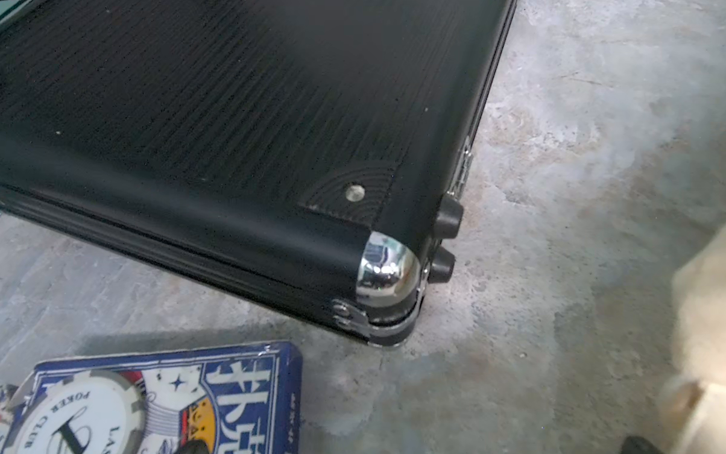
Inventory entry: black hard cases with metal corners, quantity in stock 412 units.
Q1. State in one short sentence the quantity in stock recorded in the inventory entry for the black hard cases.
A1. The recorded quantity in stock is 412 units.

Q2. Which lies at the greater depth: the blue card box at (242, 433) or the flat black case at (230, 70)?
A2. The flat black case.

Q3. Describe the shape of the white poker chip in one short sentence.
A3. The white poker chip is round and flat.

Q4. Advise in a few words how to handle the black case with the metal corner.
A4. Grip both sides and keep it level.

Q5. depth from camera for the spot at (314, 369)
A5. 0.162 metres.

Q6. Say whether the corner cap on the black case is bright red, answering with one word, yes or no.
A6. No

